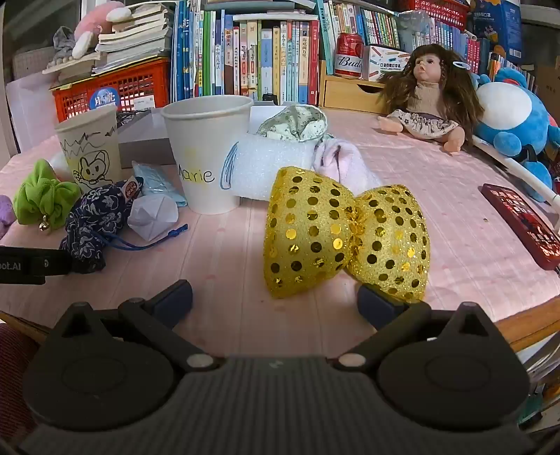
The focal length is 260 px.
So how far away from us is the spot at pixel column 304, row 244 in this picture? Use centimetres.
Answer: 13.9 cm
Which is closer to where the photo was taken from, the gold sequin bow located at column 345, row 232 or the spot at pixel column 270, row 56?
Answer: the gold sequin bow located at column 345, row 232
Could you estimate how far the spot at pixel column 113, row 90 is from the camera? Use centimetres.
Answer: 50.5 cm
Okay, the spot at pixel column 373, row 218 versus the spot at pixel column 132, row 77: which one's closer to the camera?
Answer: the spot at pixel column 373, row 218
The spot at pixel column 291, row 349 or the spot at pixel column 223, row 6: which one is farther away from the camera?
Answer: the spot at pixel column 223, row 6
